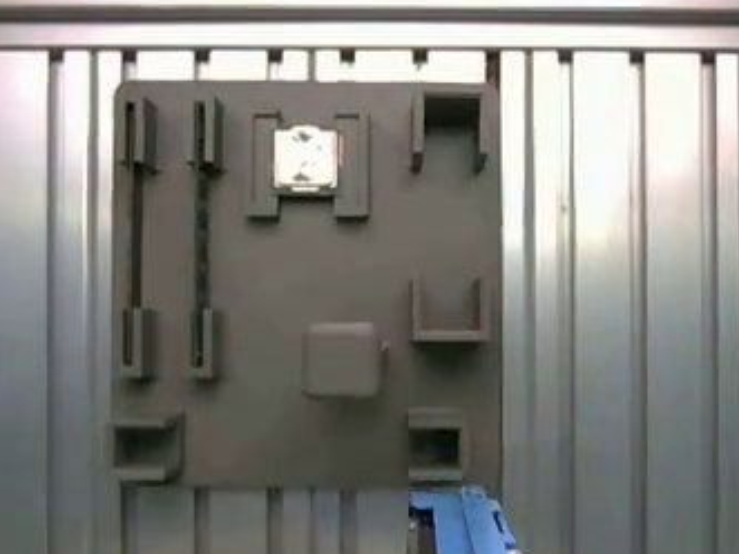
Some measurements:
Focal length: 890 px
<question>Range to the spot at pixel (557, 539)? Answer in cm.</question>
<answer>46.5</answer>
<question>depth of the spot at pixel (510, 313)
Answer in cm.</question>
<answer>47.8</answer>
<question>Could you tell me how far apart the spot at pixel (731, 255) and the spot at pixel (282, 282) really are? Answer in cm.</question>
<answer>24.5</answer>
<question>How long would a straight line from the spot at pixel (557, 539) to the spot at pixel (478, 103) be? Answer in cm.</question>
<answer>23.5</answer>
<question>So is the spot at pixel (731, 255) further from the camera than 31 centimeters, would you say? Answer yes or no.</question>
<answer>yes</answer>
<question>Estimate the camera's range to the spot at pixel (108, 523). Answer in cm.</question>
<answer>47.7</answer>
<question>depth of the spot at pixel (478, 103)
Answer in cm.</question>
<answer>45.5</answer>
